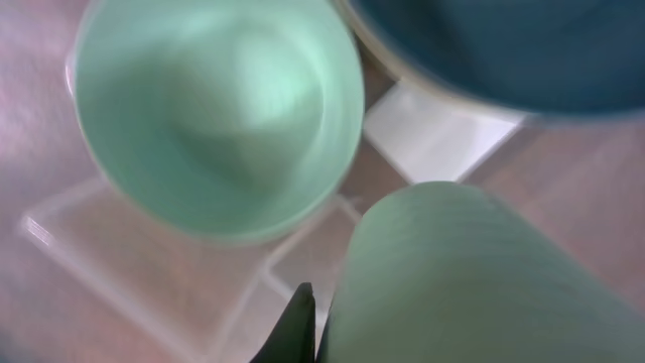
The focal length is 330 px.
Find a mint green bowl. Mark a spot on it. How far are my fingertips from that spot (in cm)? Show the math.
Where the fingertips would meet: pixel (318, 300), depth ≈ 9.5 cm
Mint green bowl: pixel (218, 81), depth ≈ 17.6 cm
Ahead = object depth − fingertip depth = 17.6 − 9.5 = 8.1 cm
Right of the fingertips ≈ -5.4 cm
Down from the fingertips ≈ -8.8 cm
Distance = √(ahead² + right² + down²) = √(8.1² + (-5.4)² + (-8.8)²) = 13.1 cm
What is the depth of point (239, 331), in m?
0.242
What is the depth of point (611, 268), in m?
0.229
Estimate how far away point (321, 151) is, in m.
0.172
